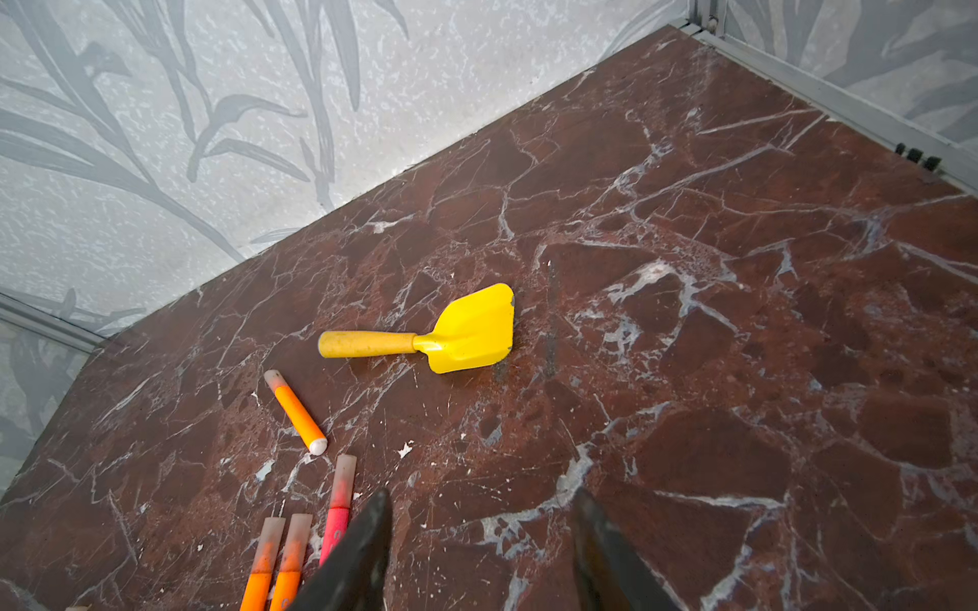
**Splitting the photo into two halves along a vertical line through the gripper, is the pink pen at [337, 518] missing from the left or right part?**
Right.

**Relative to the orange pen at [303, 423], does the gripper go away from or toward it when sliding slightly right in the camera's view?**
Away from.

**To push the pink pen at [337, 518] off the nearer of the photo's left and right edges, which side of it do I poke, left or right?**
Right.

**If this photo were flipped vertically, top to bottom, would the orange pen at [303, 423] be on the left or right side of the yellow plastic toy scoop at [470, 340]?**
Left.

